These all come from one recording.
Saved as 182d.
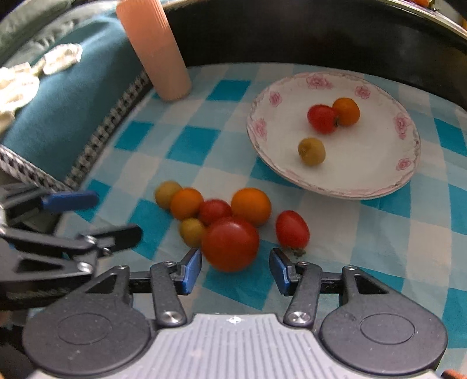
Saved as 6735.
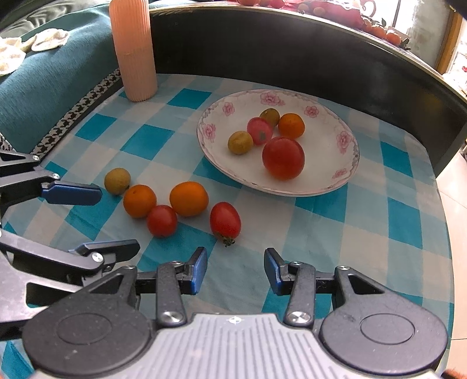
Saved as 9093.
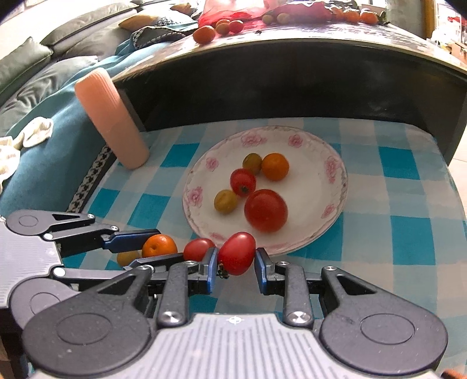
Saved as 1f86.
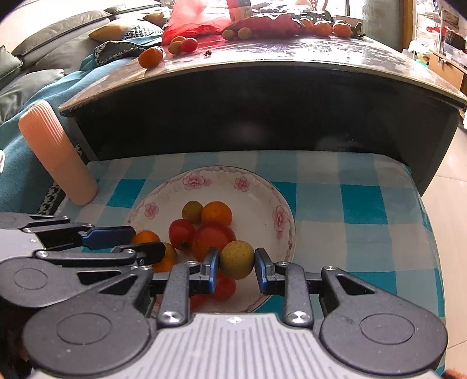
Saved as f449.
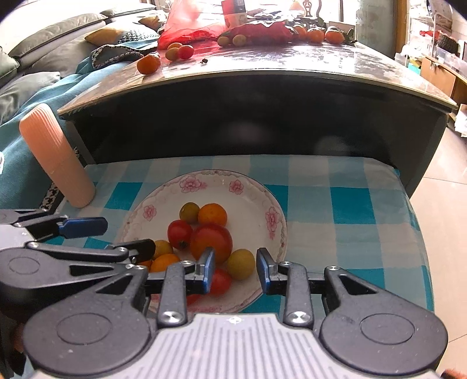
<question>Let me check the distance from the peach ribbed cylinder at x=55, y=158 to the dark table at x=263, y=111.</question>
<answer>29.9 cm</answer>
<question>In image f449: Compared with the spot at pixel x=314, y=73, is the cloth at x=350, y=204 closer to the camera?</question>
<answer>No</answer>
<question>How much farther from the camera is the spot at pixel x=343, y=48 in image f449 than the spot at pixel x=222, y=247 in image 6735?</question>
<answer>14.3 cm</answer>
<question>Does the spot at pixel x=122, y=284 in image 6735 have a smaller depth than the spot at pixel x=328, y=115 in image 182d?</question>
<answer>Yes</answer>
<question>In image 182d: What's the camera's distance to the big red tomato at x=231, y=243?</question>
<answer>14.8 cm</answer>
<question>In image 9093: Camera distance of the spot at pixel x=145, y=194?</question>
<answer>31.3 cm</answer>
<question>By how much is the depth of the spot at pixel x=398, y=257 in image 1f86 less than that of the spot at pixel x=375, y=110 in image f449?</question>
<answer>3.7 cm</answer>
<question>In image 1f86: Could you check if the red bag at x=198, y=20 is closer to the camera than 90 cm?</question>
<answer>Yes</answer>
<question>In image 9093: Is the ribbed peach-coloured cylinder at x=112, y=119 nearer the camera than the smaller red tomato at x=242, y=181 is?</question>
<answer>No</answer>
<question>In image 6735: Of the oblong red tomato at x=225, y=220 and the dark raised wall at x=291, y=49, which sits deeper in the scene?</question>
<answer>The dark raised wall</answer>
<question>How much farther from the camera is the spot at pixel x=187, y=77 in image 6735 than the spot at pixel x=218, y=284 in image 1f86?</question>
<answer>18.2 cm</answer>
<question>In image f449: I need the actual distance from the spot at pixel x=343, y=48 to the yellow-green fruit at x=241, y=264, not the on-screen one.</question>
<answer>46.1 cm</answer>
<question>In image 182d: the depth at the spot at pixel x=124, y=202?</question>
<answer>23.6 cm</answer>
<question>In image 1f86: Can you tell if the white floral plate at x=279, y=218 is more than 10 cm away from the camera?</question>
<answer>Yes</answer>
